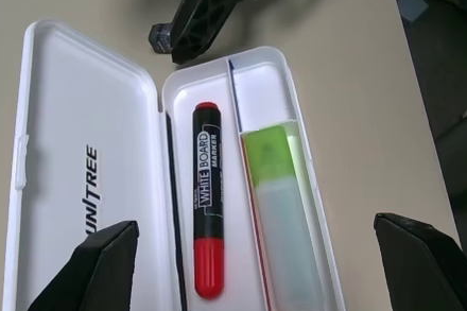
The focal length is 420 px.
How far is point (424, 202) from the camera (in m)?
0.23
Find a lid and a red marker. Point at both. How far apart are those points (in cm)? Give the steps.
Lid: at (96, 159), depth ≈ 23.3 cm
Red marker: at (209, 246), depth ≈ 23.5 cm
Gap in the image plane ≈ 7.9 cm
Depth gap = 23.5 − 23.3 = 0.2 cm
Total distance = √(gap in the image plane² + depth gap²) = √(7.9² + 0.2²) = 7.9 cm
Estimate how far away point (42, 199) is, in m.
0.20
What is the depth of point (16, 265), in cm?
17.5
